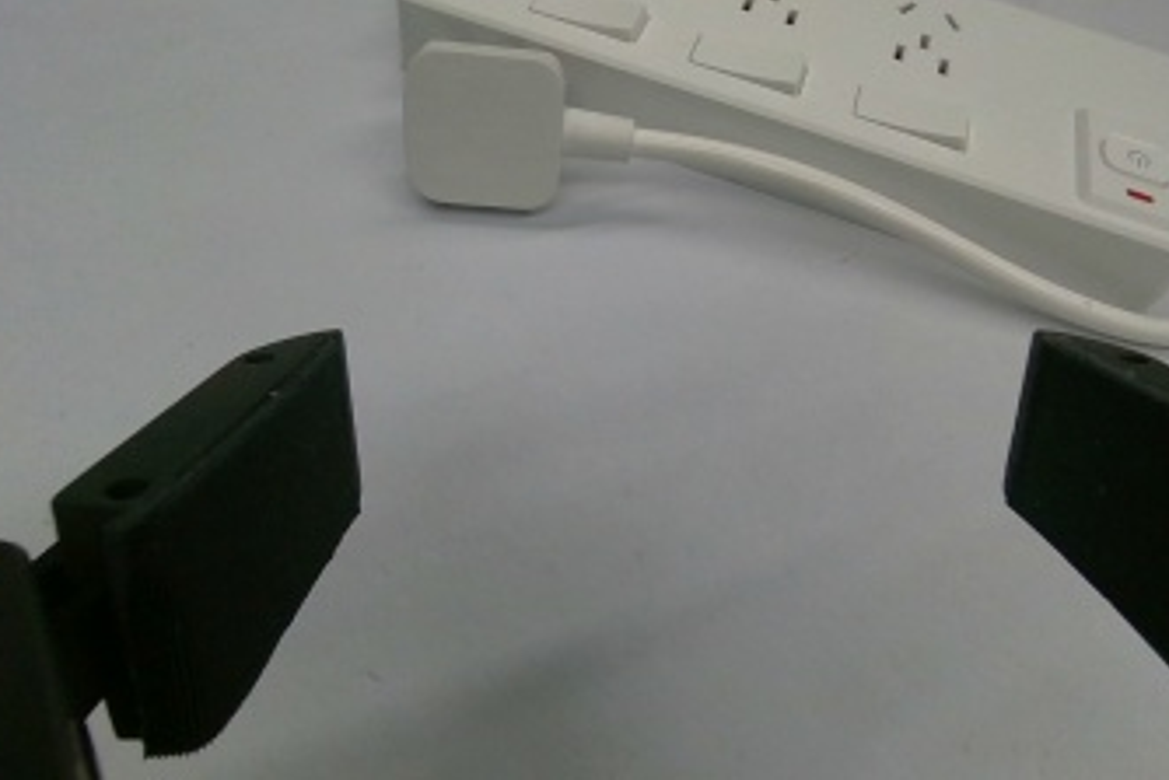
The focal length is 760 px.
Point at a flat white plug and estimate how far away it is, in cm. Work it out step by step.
Location: (488, 124)
Edges: (404, 119), (630, 140)
Apparent size = √((630 − 404)² + (140 − 119)²) = 227 px
True size ≈ 5.2 cm
Depth = focal length × true size / apparent size = 760 × 5.2 / 227 = 17.4 cm
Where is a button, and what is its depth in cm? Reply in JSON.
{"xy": [1139, 159], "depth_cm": 19.2}
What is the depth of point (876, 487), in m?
0.163
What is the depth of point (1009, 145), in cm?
19.3
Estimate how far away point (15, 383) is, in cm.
15.1
